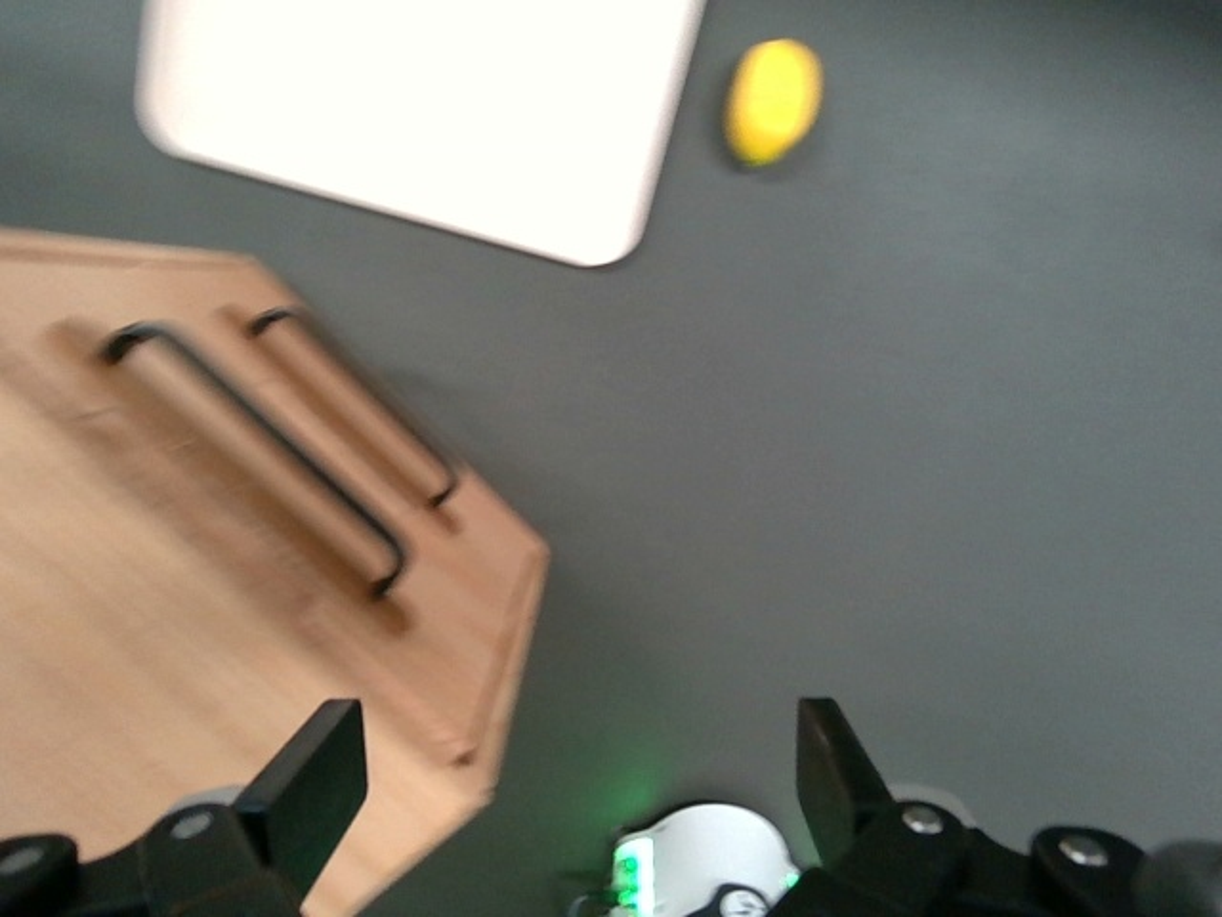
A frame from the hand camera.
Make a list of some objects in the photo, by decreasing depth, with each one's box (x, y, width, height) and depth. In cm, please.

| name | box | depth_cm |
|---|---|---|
| white electronic device | [136, 0, 569, 266] | 55.7 |
| yellow oval object | [724, 38, 99, 128] | 52.3 |
| wooden box | [0, 231, 548, 684] | 30.9 |

